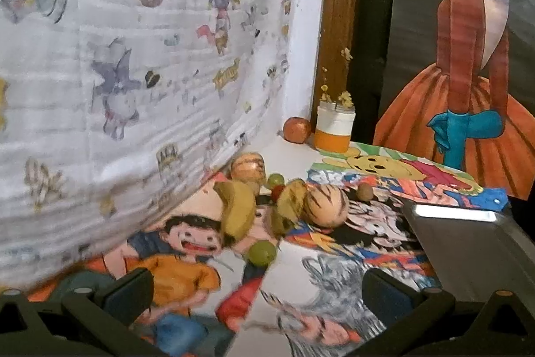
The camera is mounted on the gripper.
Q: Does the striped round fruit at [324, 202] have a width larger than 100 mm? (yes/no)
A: no
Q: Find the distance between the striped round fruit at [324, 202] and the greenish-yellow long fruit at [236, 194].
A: 101 mm
